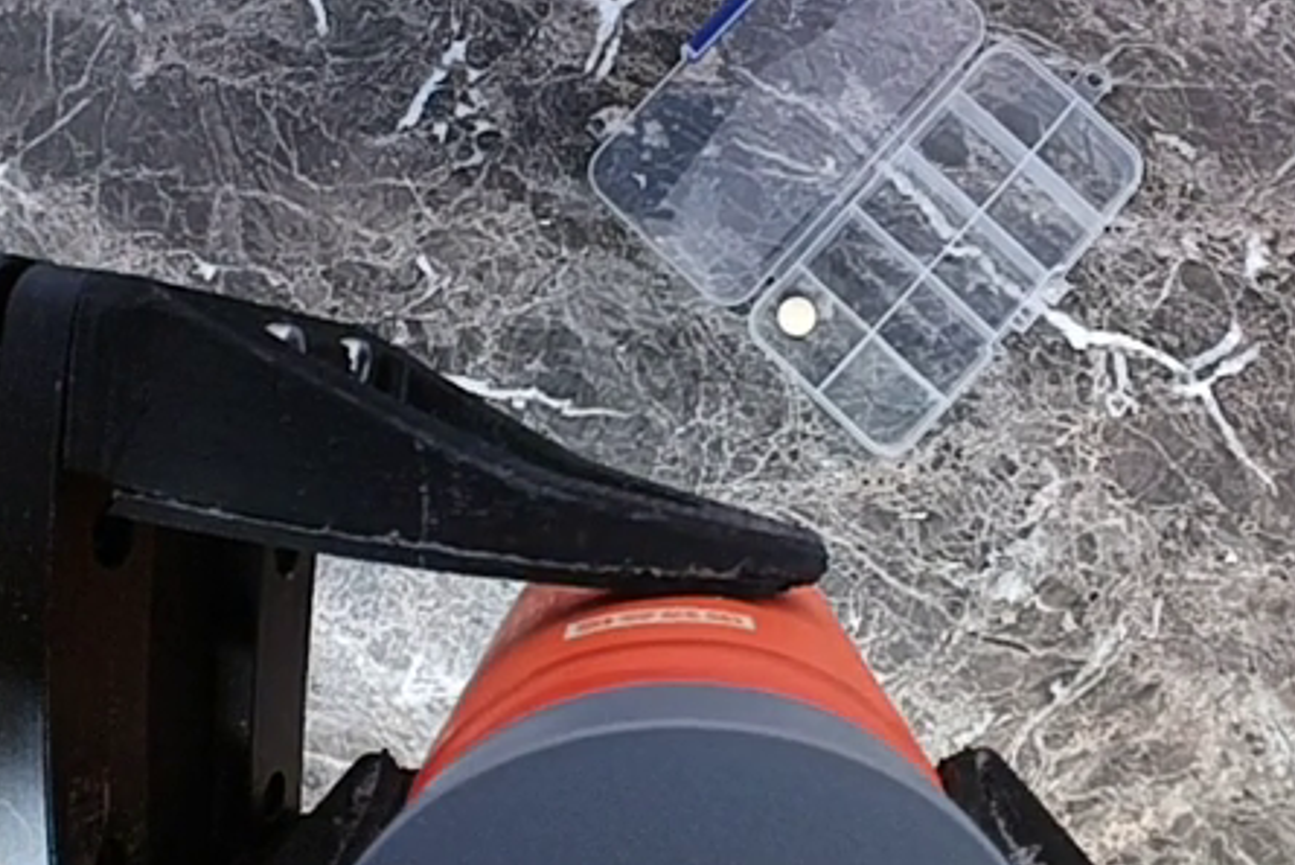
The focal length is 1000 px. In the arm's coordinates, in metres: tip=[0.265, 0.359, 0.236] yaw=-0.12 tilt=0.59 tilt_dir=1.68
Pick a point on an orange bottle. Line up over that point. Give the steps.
Orange bottle: pixel (656, 653)
Going straight down, the gripper lands at: (675, 806)
Error right in the picture: about 0.001 m
Error up in the picture: about 0.020 m
Picture right, in the arm's axes = (cos(yaw), sin(yaw)) = (cos(-0.12), sin(-0.12)) = (0.993, -0.120)
Picture up, in the arm's axes = (-sin(yaw), cos(yaw)) = (0.120, 0.993)
Move = error right * picture right + error up * picture up = 0.001 * (0.993, -0.120) + 0.020 * (0.120, 0.993) = (0.003, 0.020) m
Target = tip + move = (0.265, 0.359) + (0.003, 0.020) = (0.268, 0.379) m
Length of the move = sqrt(0.003^2 + 0.020^2) = 0.02022 m
Lined up to begin with (within 0.02 m)? 0.02022 >= 0.02, so no
